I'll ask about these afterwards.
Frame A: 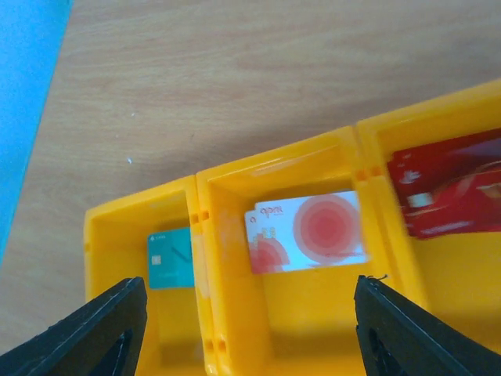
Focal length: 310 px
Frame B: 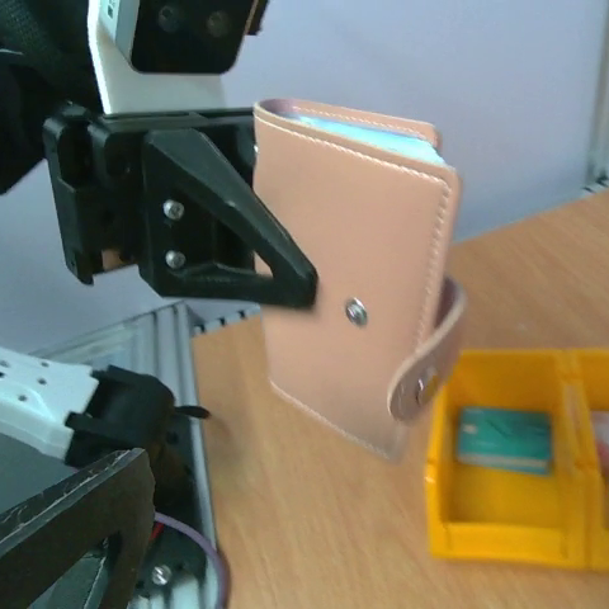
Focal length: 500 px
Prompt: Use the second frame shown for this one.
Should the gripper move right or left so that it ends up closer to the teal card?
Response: right

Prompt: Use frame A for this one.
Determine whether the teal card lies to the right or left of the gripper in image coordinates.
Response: left

